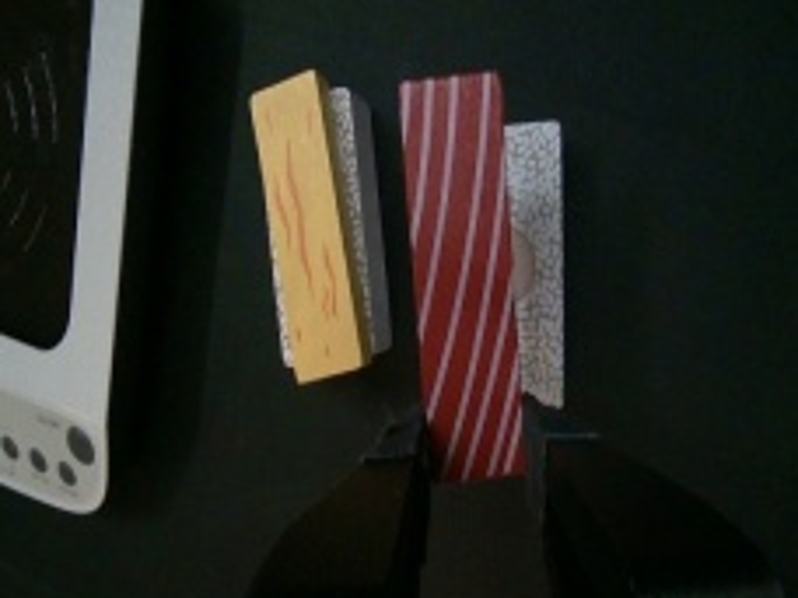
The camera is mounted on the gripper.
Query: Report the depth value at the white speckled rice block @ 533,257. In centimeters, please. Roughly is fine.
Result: Around 18 cm
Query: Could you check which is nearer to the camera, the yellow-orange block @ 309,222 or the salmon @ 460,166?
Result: The salmon
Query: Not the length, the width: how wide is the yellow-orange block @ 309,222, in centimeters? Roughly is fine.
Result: Around 3 cm
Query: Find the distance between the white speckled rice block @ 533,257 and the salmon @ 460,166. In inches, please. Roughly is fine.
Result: Around 2 in
